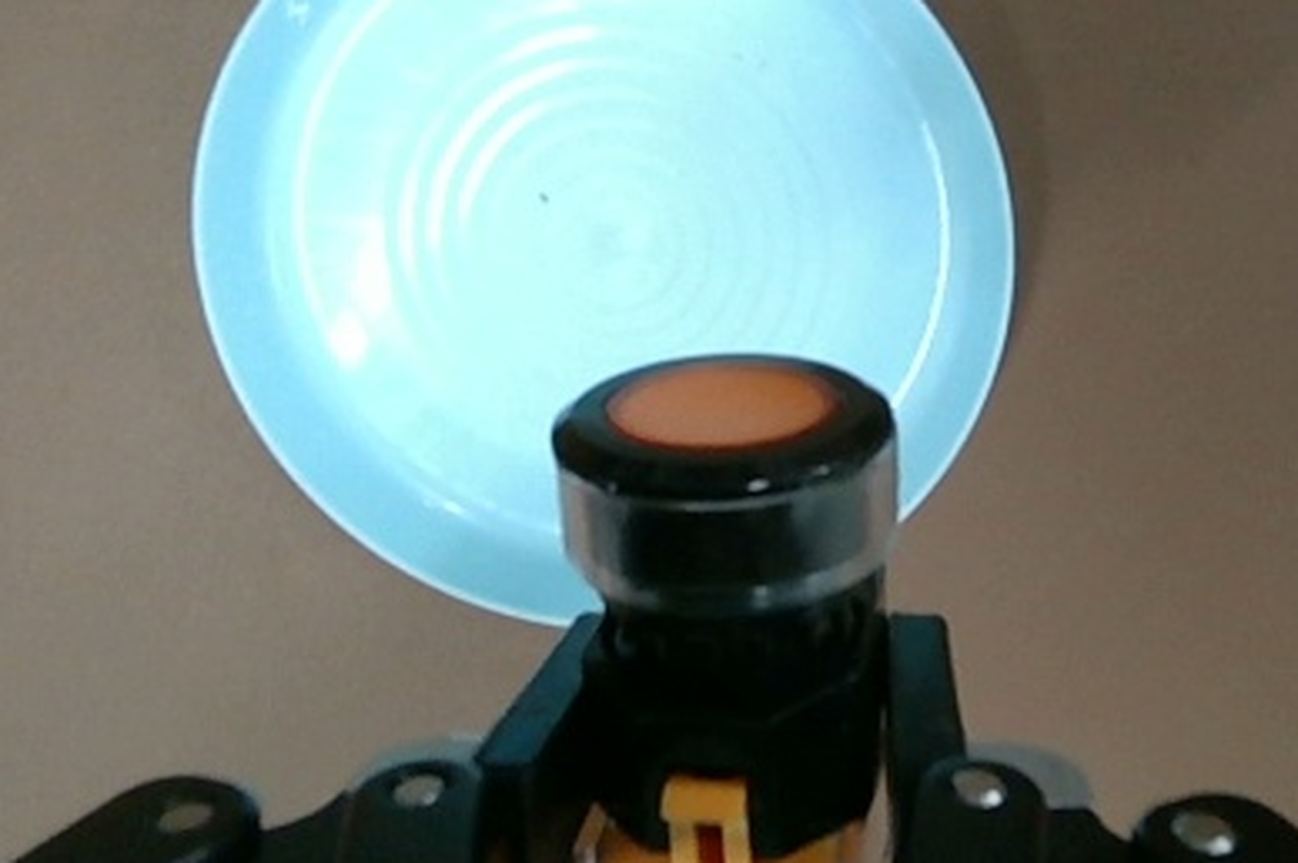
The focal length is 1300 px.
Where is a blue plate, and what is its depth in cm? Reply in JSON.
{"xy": [587, 112], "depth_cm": 29.6}
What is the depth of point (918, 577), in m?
0.334
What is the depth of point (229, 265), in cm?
29.7
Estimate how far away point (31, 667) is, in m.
0.342
